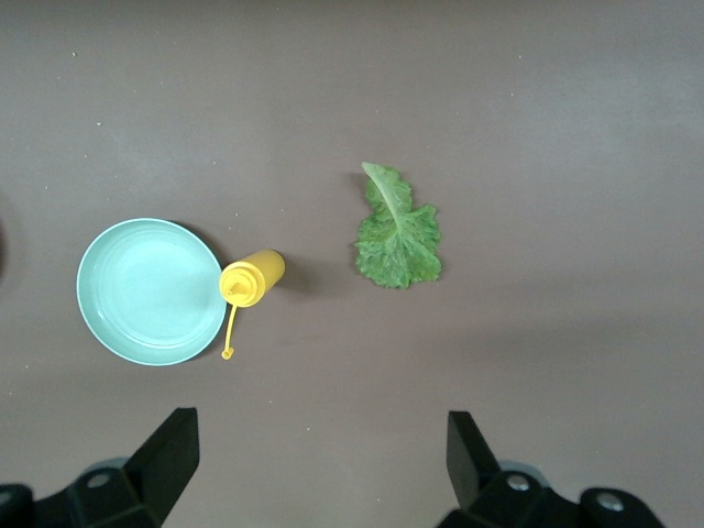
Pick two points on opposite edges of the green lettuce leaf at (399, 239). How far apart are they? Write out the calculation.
Actual span ~ 13.9 cm
Opposite edges: (395, 287), (405, 181)
Span in the image = sqrt((405 - 395)**2 + (287 - 181)**2) = 106 px
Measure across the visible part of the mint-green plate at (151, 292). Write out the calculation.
Actual span ~ 19.7 cm
Opposite edges: (139, 219), (161, 365)
Span in the image = sqrt((161 - 139)**2 + (365 - 219)**2) = 148 px
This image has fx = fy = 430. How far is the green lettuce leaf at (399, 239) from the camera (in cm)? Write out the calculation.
Distance from the camera = focal length * actual span / span in the image = 430 * 13.9 / 106 = 56.4 cm
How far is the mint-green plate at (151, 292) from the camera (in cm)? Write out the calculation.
Distance from the camera = focal length * actual span / span in the image = 430 * 19.7 / 148 = 57.2 cm
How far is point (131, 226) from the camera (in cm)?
54.8
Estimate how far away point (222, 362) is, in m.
0.595
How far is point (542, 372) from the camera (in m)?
0.591
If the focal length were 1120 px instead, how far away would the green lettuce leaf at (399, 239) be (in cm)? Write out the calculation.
Distance from the camera = focal length * actual span / span in the image = 1120 * 13.9 / 106 = 146.9 cm
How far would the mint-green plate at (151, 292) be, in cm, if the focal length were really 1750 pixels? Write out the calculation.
Distance from the camera = focal length * actual span / span in the image = 1750 * 19.7 / 148 = 232.9 cm
